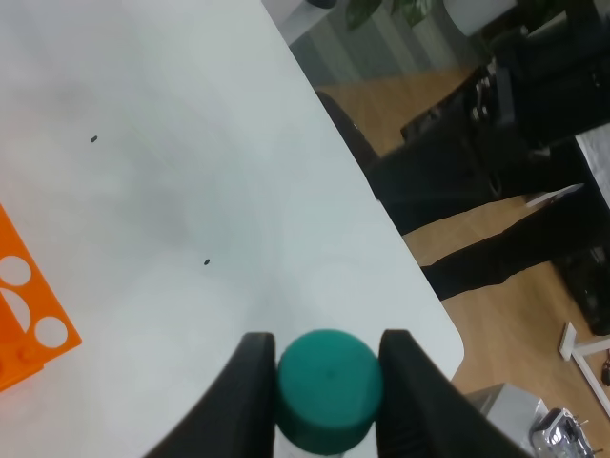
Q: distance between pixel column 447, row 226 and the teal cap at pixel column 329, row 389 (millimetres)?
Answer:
They're about 2413 millimetres apart.
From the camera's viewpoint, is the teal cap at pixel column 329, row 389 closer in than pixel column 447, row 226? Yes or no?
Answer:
Yes.
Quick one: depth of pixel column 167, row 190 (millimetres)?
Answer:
Its depth is about 463 millimetres.
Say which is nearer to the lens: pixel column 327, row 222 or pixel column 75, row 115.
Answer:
Pixel column 75, row 115 is the nearer one.
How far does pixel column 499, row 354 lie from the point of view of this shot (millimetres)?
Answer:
I'd say 2230 millimetres.
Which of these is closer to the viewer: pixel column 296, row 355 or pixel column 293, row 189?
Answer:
Going with pixel column 296, row 355.
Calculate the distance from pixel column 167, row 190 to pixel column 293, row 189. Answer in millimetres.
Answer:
That's roughly 160 millimetres.
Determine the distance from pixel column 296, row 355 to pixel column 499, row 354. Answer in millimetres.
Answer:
Just about 2285 millimetres.
